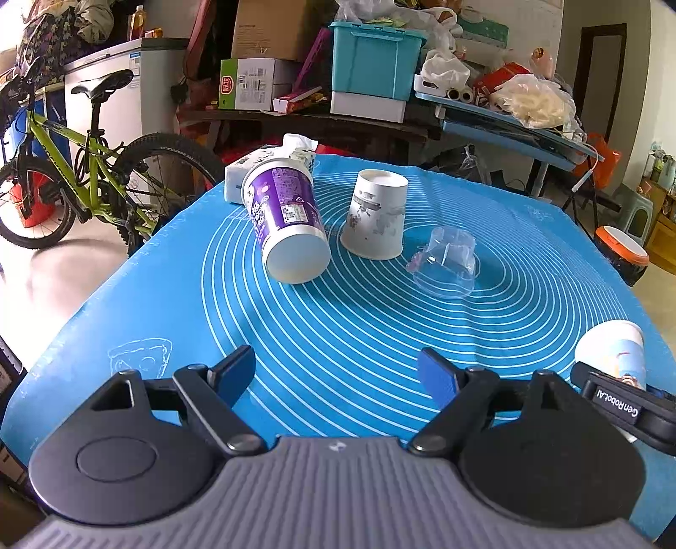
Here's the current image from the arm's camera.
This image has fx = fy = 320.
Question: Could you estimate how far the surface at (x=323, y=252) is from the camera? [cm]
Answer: 24.8

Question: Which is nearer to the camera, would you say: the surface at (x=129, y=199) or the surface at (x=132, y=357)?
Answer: surface at (x=132, y=357)

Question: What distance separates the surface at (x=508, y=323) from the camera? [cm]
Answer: 24.8

